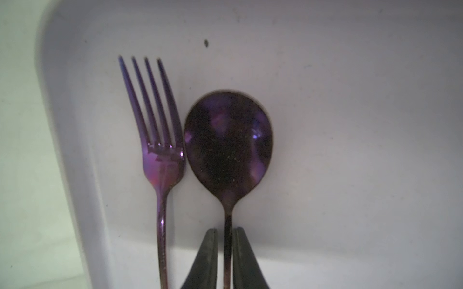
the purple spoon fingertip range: 5.4 cm
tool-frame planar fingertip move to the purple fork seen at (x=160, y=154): Left by 3.6 cm, then up by 4.5 cm
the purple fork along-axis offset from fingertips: 1.1 cm
